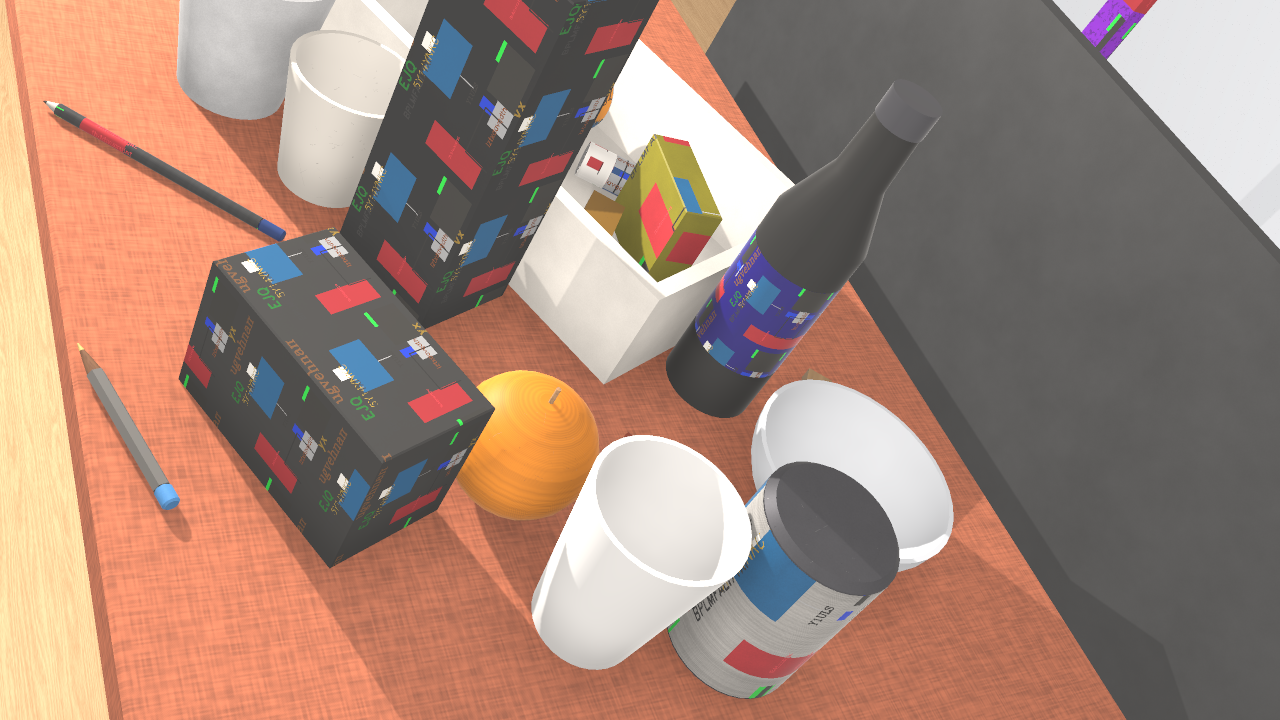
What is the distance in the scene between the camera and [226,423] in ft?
1.830

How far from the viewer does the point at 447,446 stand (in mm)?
530

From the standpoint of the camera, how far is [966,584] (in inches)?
28.92

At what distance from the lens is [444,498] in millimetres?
598

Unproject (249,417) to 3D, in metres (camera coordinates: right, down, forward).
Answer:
(-0.180, 0.026, 0.543)

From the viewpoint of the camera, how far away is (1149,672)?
2.949 feet

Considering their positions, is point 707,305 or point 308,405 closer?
point 308,405

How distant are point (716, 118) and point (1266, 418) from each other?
1.439 feet

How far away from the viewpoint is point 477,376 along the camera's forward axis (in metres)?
0.665

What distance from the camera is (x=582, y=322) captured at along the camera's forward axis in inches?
27.61

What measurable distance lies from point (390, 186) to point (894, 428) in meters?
0.337

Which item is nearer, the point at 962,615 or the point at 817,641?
the point at 817,641

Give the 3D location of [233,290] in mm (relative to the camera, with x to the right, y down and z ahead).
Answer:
(-179, -31, 518)

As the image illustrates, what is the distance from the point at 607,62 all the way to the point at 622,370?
0.199 metres

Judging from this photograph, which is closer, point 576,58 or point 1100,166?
point 576,58

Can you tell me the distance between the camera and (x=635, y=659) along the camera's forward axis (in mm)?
585

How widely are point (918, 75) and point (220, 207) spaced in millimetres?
672
